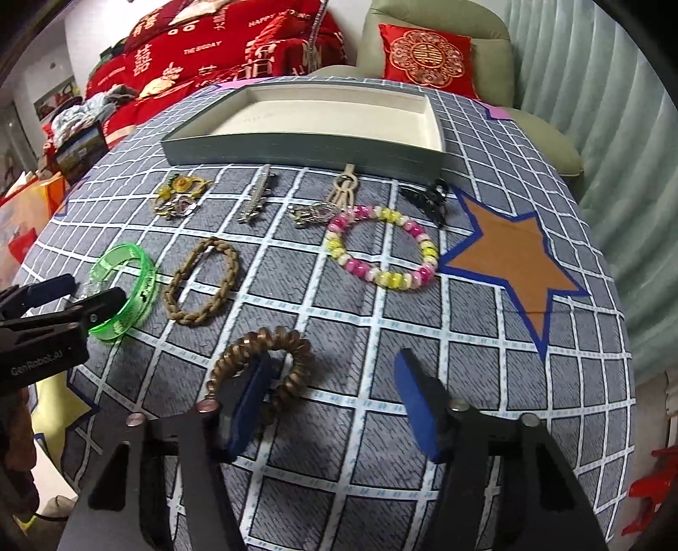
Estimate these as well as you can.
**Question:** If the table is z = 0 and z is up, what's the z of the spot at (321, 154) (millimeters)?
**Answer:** 15

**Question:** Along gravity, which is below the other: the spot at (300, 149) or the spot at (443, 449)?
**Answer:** spot at (300, 149)

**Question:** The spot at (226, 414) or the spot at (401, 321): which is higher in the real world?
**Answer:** spot at (226, 414)

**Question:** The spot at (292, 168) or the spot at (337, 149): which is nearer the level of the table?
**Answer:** spot at (292, 168)

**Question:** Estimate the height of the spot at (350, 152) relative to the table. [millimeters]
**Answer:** 21

